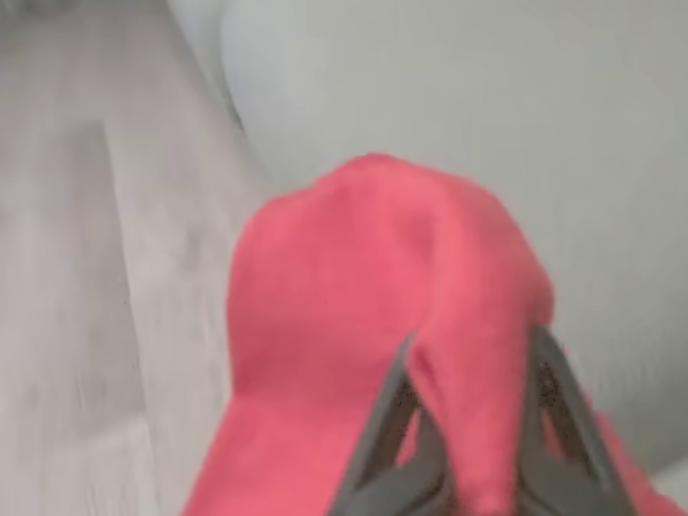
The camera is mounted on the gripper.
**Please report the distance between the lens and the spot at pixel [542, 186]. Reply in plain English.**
58.2cm from the camera.

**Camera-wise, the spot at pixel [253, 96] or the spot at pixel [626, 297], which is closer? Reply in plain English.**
The spot at pixel [626, 297], it seems.

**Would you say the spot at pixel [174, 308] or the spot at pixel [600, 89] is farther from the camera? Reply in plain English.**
That would be the spot at pixel [174, 308].

